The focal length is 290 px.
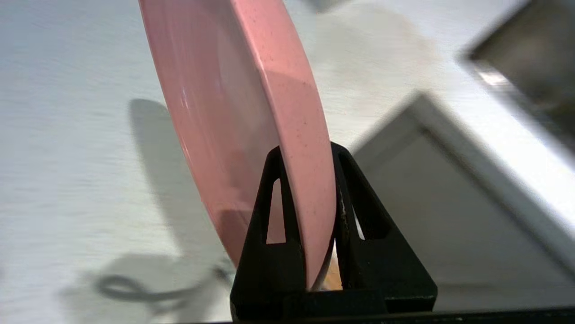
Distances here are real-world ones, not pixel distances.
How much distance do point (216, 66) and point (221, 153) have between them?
0.061m

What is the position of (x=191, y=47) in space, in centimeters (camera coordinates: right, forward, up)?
(-6.2, 19.5, 7.8)

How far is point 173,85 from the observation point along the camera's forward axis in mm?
224

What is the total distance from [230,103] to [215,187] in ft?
0.223

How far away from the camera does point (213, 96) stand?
20.2cm

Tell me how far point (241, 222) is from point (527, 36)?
626mm

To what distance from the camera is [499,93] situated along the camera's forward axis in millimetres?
436

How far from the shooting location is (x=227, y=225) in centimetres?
21.4

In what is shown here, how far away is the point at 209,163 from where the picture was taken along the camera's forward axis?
0.737 feet

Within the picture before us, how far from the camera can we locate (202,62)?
0.195 m

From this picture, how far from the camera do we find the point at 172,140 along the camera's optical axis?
29.8 cm

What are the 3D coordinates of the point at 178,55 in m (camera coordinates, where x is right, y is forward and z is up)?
(-0.075, 0.205, 0.077)

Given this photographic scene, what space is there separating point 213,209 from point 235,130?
67mm

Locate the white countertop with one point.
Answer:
(67,157)

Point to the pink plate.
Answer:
(233, 112)

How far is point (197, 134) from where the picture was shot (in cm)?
22.7
